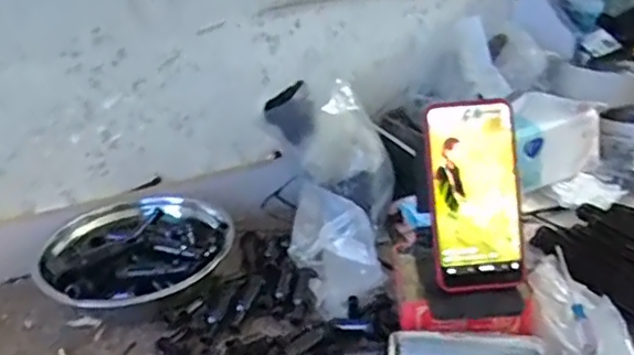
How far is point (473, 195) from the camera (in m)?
0.548
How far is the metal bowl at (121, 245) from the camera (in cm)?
67.8
